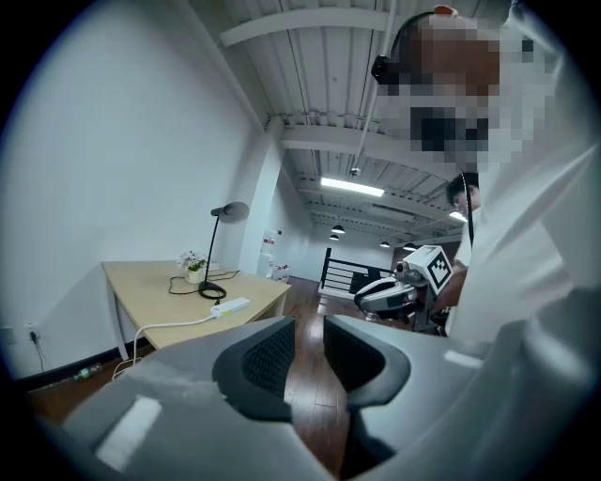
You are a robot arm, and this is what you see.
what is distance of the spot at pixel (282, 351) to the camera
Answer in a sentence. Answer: In this image, the depth of the spot at pixel (282, 351) is roughly 3.2 inches.
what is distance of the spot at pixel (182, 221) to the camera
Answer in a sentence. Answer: In this image, the depth of the spot at pixel (182, 221) is roughly 38.3 inches.
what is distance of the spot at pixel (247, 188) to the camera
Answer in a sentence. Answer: In this image, the depth of the spot at pixel (247, 188) is roughly 61.8 inches.
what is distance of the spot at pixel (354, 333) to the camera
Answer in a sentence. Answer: In this image, the depth of the spot at pixel (354, 333) is roughly 2.5 inches.
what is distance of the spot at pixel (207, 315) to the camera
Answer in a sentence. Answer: In this image, the depth of the spot at pixel (207, 315) is roughly 16.4 inches.
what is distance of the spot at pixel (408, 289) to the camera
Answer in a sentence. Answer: In this image, the depth of the spot at pixel (408, 289) is roughly 8.3 inches.
